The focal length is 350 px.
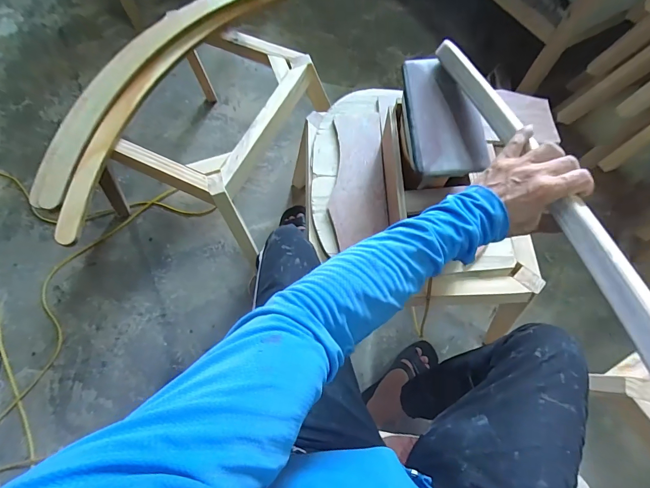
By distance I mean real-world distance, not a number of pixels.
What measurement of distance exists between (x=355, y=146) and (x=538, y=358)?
1.684 ft

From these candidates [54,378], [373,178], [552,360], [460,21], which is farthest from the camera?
[460,21]

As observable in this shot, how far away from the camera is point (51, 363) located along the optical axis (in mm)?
990

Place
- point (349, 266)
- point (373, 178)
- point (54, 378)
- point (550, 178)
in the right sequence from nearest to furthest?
point (349, 266) < point (550, 178) < point (373, 178) < point (54, 378)

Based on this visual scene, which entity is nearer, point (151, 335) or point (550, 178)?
point (550, 178)

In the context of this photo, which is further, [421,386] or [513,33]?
[513,33]

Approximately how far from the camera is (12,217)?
3.958 feet

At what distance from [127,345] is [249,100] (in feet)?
3.269

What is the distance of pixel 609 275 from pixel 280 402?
310mm

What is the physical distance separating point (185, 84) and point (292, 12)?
584 mm

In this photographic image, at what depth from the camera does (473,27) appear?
4.405ft

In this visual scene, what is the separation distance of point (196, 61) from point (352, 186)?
0.852 m

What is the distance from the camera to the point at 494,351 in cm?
60.3

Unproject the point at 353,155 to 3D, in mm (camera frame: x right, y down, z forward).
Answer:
(62, -189, 743)

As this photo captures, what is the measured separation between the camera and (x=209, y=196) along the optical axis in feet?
2.493

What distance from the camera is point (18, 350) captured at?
3.279ft

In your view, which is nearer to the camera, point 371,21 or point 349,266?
point 349,266

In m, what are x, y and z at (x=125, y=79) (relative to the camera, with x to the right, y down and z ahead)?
(-0.486, -0.399, 0.842)

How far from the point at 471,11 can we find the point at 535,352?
4.395 ft

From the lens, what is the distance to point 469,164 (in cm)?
51.3

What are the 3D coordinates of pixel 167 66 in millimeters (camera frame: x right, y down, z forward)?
(-417, -469, 915)

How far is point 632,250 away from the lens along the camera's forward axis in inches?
43.49

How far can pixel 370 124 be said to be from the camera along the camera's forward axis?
30.47 inches
